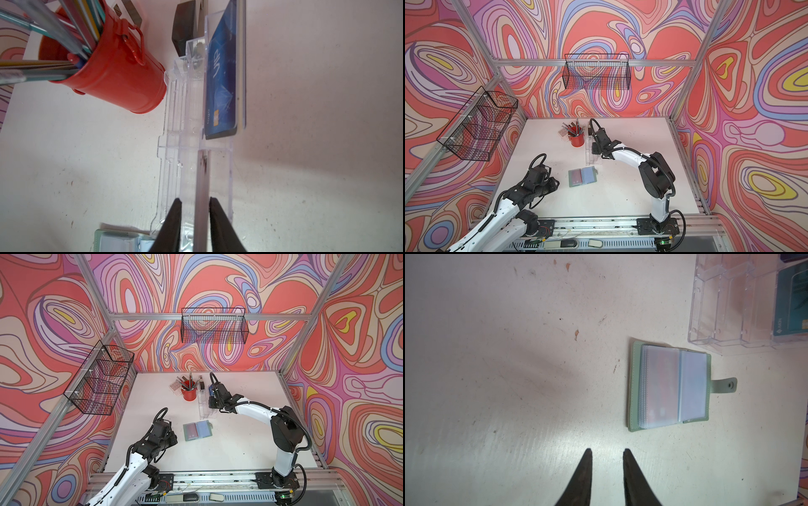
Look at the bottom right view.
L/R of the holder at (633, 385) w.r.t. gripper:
right
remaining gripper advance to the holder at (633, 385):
3.5 in
